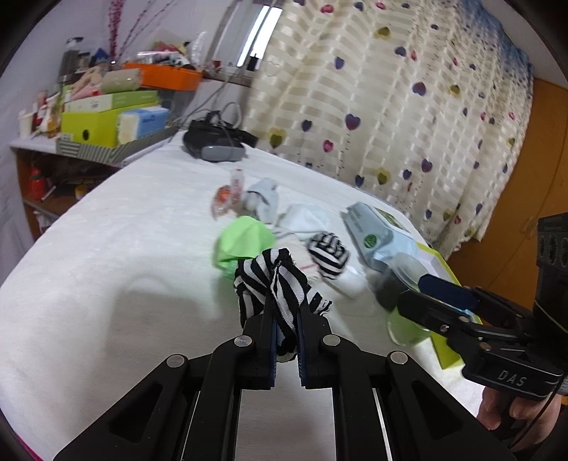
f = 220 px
<question>Compared with point column 311, row 131, is point column 226, row 291 farther from the camera?</question>
<answer>no</answer>
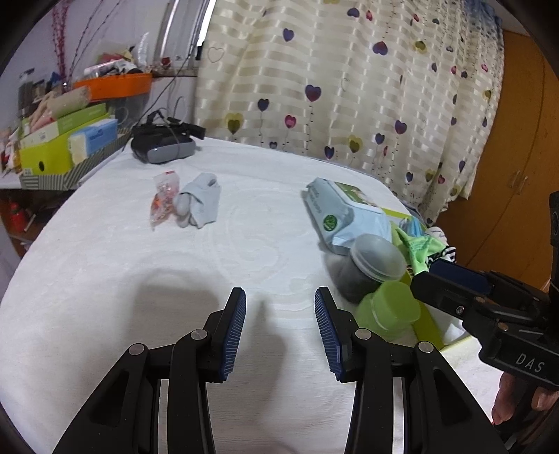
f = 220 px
<question>Compared with point column 345, row 328, is point column 272, row 81 farther from the camera?</question>
<answer>yes</answer>
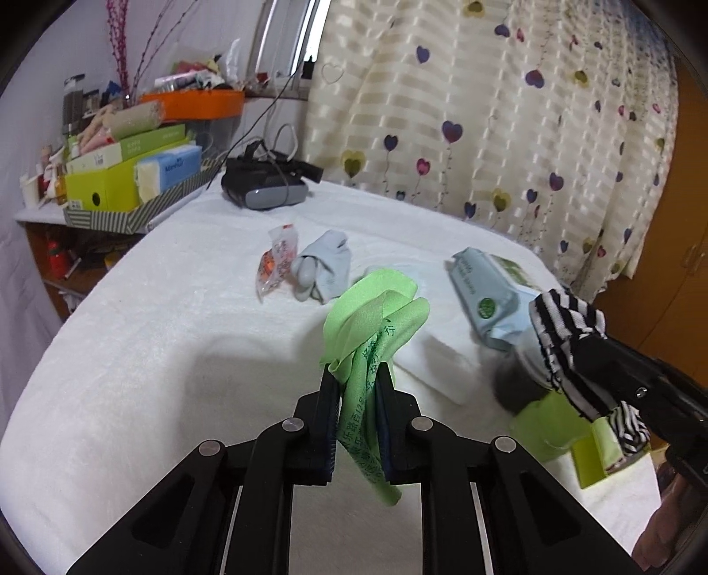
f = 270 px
<question>Compared with point column 480, row 133, is point column 198, row 417 farther from the camera?</question>
<answer>no</answer>
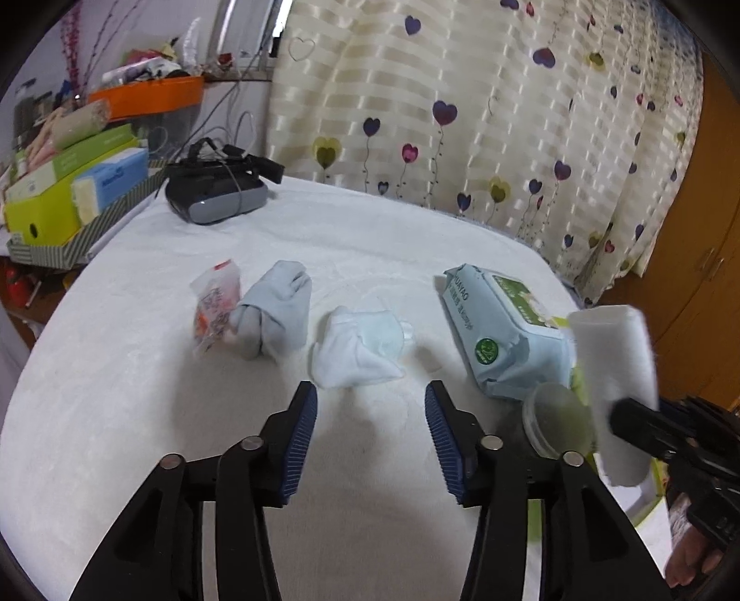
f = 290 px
<question>Compared with point column 448, row 407, is point column 229, row 221 farther from the camera?</question>
<answer>yes</answer>
